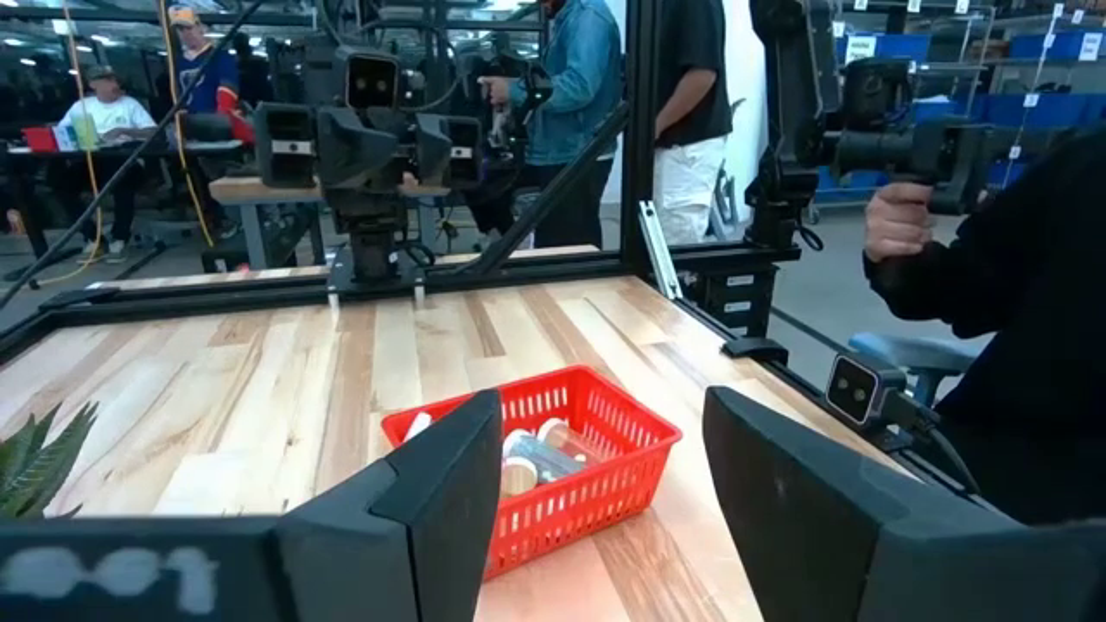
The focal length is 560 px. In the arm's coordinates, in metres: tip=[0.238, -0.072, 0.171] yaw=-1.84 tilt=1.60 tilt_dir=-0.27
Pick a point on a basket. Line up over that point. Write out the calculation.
Basket: at (574, 507)
Going straight down, the gripper lands: below the image
Error right in the image: about 0.001 m
Error up in the image: about 0.163 m
Image right, in the arm's axes = (cos(yaw), sin(yaw)) = (cos(-1.84), sin(-1.84)) = (-0.266, -0.964)
Image up, in the arm's axes = (-sin(yaw), cos(yaw)) = (0.964, -0.266)
Move = error right * image right + error up * image up = 0.001 * (-0.266, -0.964) + 0.163 * (0.964, -0.266) = (0.157, -0.044) m
Goal = tip + move = (0.238, -0.072) + (0.157, -0.044) = (0.395, -0.116) m
Distance to move = sqrt(0.157^2 + (-0.044)^2) = 0.163 m
Lined up before moving (within 0.02 m)? 0.163 >= 0.02, so no
